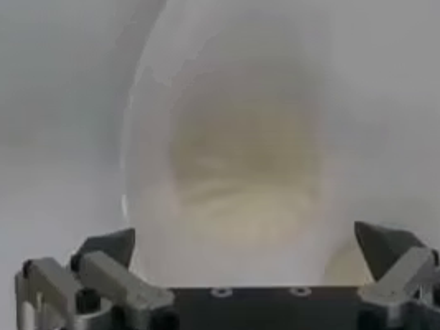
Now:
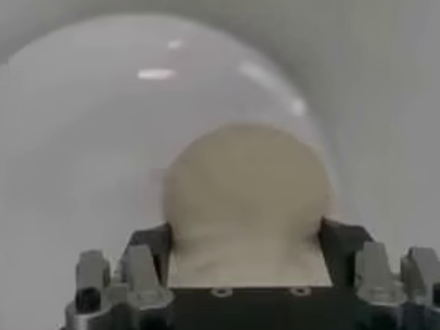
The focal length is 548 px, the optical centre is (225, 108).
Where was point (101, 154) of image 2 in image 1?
[342, 63]
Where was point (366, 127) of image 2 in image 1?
out of view
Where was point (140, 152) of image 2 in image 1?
[389, 64]
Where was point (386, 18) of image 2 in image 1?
out of view
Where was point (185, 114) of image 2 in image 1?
out of view
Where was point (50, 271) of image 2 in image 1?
[274, 208]
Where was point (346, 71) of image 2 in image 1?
out of view
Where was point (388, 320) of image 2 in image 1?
on the gripper
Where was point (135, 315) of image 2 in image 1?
on the gripper
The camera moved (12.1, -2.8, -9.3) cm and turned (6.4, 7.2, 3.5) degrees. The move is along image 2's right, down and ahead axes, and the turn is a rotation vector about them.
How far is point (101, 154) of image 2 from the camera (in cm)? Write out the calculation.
Same point in image 1: (342, 63)
Lens distortion: small
With the camera's turn undone = (342, 63) rotated by (-6.4, -7.2, -3.5) degrees = (270, 120)
Shift in x = 270 - 101 = 169 px
Pixels from centre = 270 - 225 = 45 px
Depth = (focal length · move right - pixels from centre · move ahead) / shift = (548 · 12.1 - 45 · (-9.3)) / 169 = (6630.8 - (-418.5)) / 169 = 7049.3 / 169 = 41.7 cm
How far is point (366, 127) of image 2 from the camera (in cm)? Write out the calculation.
Same point in image 1: out of view, so can't triangulate
Estimated depth ≈ 50.6 cm
